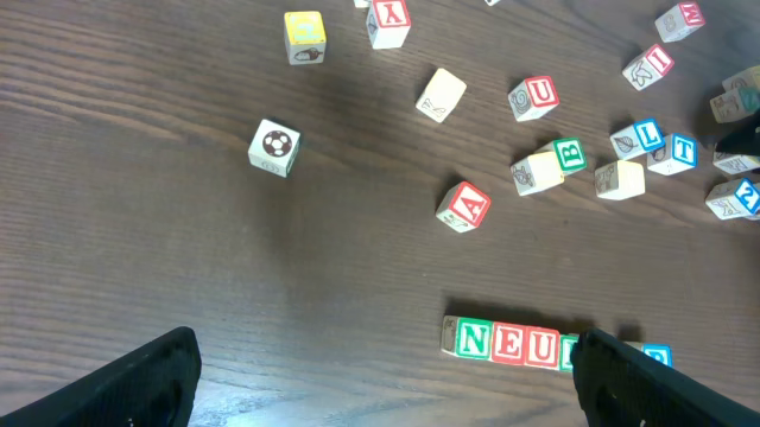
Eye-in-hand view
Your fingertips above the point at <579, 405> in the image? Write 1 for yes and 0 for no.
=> 1
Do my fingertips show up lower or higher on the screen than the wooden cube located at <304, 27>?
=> lower
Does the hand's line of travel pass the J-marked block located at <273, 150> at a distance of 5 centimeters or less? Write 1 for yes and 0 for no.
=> 0
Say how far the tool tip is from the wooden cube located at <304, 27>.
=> 29.5 centimeters
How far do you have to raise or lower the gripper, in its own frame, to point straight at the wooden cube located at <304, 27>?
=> 7.1 centimeters up
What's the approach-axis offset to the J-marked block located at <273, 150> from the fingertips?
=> 20.8 centimeters
